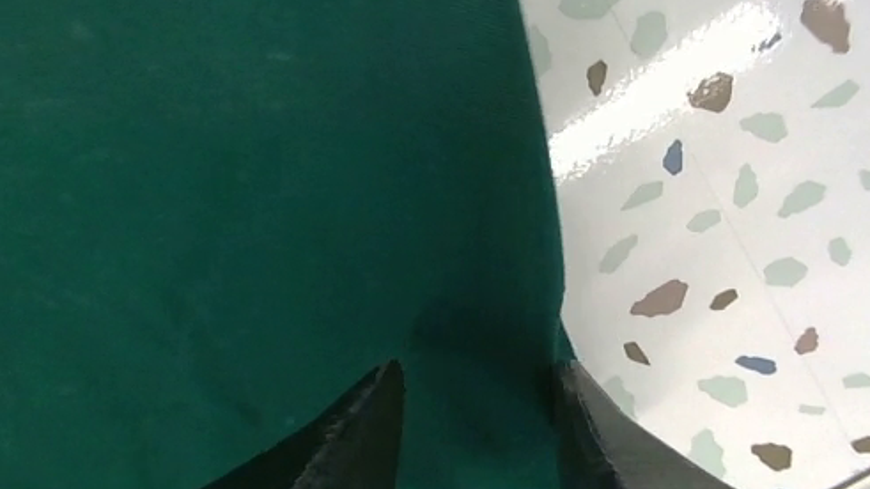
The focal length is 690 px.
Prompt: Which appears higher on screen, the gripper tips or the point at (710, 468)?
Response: the gripper tips

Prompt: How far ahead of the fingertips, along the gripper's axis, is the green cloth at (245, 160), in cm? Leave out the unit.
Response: 5.1

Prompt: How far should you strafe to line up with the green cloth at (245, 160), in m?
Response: left 0.059

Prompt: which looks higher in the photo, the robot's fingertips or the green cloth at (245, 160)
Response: the green cloth at (245, 160)

